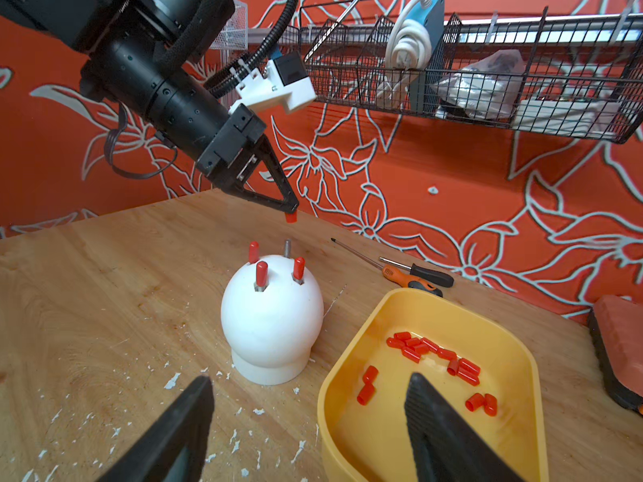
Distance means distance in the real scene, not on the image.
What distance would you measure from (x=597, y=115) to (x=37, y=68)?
0.882 m

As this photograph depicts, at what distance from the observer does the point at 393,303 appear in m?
0.379

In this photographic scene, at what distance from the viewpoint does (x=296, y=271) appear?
0.287 m

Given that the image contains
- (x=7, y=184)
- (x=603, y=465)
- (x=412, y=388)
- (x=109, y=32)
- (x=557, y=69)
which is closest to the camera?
(x=412, y=388)

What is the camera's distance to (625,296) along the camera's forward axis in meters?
0.456

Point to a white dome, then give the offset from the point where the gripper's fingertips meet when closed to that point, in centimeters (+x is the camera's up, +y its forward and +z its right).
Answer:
(272, 312), offset (-1.8, 17.4, -4.6)

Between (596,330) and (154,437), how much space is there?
58.3 cm

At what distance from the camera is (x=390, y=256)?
1.943ft

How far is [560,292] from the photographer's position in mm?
503

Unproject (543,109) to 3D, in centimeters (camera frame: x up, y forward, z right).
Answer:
(15.5, 35.0, 28.0)

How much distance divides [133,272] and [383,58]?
0.589m

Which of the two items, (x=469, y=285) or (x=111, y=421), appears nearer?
(x=111, y=421)

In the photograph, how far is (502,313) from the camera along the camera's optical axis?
1.556ft

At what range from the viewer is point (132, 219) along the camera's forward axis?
601 mm

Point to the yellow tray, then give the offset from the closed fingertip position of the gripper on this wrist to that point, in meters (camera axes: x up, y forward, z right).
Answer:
(387, 404), offset (-0.120, 0.211, 0.076)

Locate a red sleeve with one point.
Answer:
[289,216]

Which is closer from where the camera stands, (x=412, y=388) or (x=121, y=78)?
(x=412, y=388)

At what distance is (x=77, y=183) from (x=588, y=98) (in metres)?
0.904

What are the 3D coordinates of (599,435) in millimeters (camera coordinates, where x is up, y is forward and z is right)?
(-198, 315, 304)

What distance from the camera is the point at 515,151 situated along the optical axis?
1.579 feet
